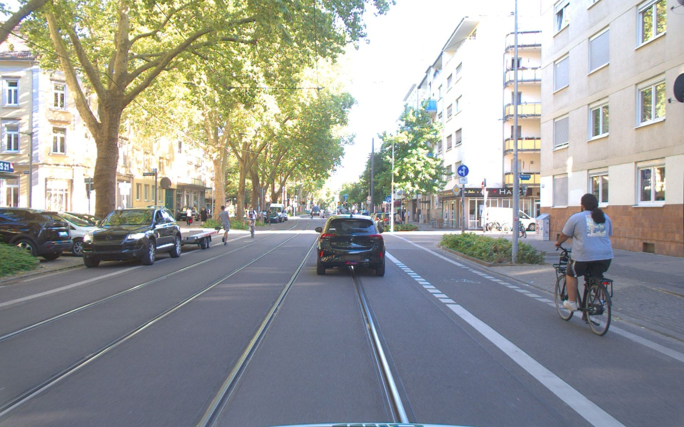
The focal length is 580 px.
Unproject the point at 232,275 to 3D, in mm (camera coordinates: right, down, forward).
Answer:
(-2806, 1523, 14048)

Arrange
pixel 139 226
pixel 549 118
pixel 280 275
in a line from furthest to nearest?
pixel 549 118 → pixel 139 226 → pixel 280 275

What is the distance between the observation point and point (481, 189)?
44247 millimetres

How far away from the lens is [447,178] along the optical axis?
5707cm

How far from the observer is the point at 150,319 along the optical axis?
8273mm

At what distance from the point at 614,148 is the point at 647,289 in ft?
41.2

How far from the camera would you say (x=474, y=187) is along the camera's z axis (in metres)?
48.6

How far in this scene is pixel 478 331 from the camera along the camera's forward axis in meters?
7.74

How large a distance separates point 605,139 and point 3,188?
43.4 m

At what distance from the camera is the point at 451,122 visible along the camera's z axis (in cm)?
5461

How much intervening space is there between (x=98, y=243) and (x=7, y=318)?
7.89 metres

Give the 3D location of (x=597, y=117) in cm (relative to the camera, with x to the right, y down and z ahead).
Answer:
(1140, -403, 2624)

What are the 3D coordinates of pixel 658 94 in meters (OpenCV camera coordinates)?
(11.13, -3.94, 20.62)

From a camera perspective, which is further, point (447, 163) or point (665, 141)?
point (447, 163)

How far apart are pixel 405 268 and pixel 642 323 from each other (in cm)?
798

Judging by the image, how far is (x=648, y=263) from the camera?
16709 mm

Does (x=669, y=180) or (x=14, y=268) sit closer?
(x=14, y=268)

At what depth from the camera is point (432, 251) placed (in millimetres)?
24519

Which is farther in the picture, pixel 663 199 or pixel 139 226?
pixel 663 199

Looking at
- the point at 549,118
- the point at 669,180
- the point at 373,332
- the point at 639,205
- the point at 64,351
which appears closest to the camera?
the point at 64,351

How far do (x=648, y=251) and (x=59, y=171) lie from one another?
140 feet

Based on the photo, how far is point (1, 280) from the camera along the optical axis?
45.4ft

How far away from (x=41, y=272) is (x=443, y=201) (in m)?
46.0
